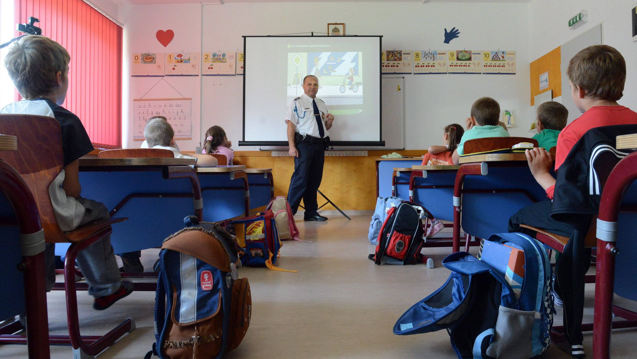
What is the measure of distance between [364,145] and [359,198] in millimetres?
719

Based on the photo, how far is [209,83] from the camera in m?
4.79

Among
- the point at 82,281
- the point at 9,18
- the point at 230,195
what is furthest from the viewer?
the point at 9,18

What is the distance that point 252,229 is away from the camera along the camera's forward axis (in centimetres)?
216

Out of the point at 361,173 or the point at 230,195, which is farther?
the point at 361,173

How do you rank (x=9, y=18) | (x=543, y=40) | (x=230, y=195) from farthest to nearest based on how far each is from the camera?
(x=543, y=40), (x=9, y=18), (x=230, y=195)

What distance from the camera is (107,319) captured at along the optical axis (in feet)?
4.53

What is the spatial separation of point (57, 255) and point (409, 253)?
177 centimetres

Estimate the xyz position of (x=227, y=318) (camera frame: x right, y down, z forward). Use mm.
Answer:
(-259, 398, 1027)

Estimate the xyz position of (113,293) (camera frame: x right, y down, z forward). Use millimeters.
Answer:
(-745, 414, 1306)

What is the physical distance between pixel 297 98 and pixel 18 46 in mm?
3055

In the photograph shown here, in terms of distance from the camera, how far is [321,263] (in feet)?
7.20

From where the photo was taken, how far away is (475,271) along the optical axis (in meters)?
1.01

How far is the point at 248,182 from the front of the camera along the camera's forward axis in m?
3.14

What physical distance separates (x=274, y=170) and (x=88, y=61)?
2.51m

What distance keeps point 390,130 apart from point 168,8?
3375 mm

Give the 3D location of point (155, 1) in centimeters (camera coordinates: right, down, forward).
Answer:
(-214, -235, 472)

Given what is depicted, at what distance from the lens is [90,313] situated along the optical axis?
1442mm

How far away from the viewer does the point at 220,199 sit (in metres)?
2.52

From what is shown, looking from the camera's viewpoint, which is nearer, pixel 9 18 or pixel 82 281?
pixel 82 281

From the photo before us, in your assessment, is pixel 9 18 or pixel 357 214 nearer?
pixel 9 18

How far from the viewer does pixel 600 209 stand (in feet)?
2.77

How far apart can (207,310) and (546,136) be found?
6.49ft
